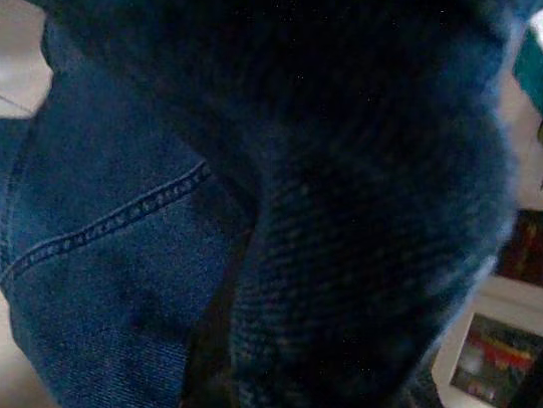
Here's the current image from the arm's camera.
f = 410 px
**Let me know the depth of the surface at (152, 276). Give it in millimeters.**
108 millimeters

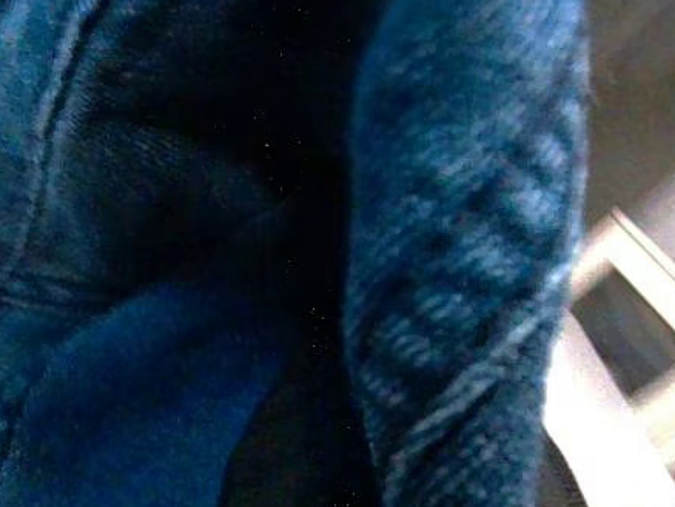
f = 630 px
**Let me know the depth of the surface at (125, 136). Give it in millimeters.**
83 millimeters

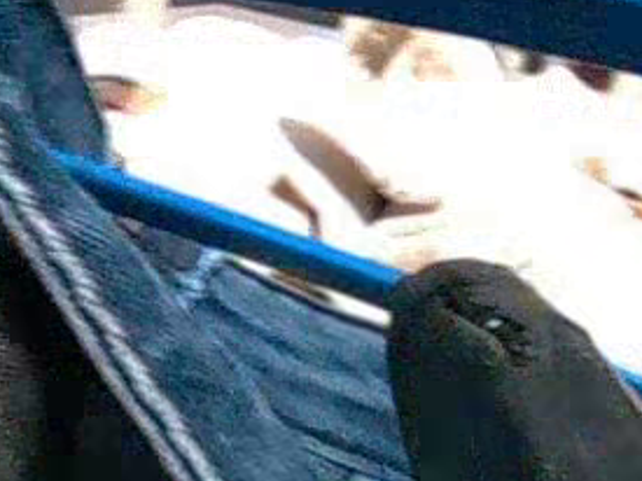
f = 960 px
**Let me know the depth of the surface at (421, 358). Give it in millimeters.**
89 millimeters

